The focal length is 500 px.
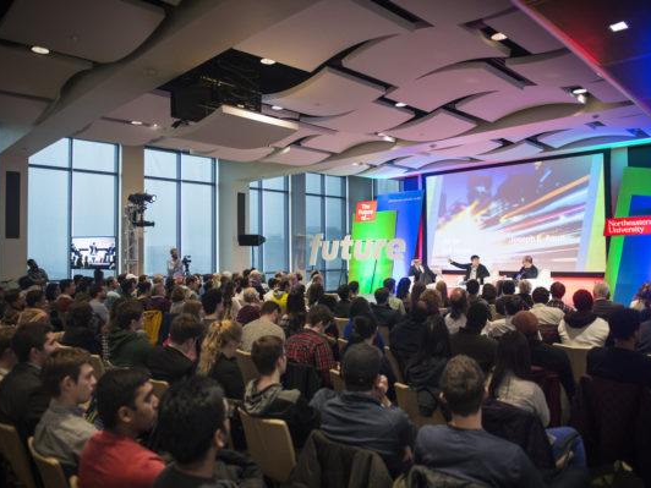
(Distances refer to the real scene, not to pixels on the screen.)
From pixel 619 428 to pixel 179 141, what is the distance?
9.81 metres

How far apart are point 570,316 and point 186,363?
317 cm

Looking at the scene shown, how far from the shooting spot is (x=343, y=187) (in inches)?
728

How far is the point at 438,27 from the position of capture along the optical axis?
571 cm

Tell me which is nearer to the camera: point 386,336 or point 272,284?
point 386,336

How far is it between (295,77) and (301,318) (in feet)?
16.2

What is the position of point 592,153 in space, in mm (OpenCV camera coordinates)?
(6799, -2303, 12673)

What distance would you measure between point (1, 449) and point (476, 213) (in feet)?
44.2

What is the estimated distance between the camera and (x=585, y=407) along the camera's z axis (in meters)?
2.94

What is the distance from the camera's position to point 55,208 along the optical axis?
1185 centimetres

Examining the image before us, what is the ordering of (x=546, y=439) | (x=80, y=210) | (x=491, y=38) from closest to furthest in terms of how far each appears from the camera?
(x=546, y=439)
(x=491, y=38)
(x=80, y=210)

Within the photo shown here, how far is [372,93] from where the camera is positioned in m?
7.99

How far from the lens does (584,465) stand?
2.47m

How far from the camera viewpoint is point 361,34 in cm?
583

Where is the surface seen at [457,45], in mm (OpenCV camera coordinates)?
(1652, -2490, 6254)

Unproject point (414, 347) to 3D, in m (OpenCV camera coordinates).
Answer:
(0.72, 0.85, 4.05)

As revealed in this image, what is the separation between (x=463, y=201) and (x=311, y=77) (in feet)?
28.5

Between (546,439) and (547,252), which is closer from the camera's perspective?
(546,439)

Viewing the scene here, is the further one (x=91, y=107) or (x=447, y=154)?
(x=447, y=154)

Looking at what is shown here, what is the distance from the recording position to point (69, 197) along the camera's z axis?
1202 centimetres

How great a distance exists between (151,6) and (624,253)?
1019 cm

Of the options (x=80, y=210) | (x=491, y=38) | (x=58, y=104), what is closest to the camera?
(x=491, y=38)

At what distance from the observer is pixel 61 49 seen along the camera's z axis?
5902mm
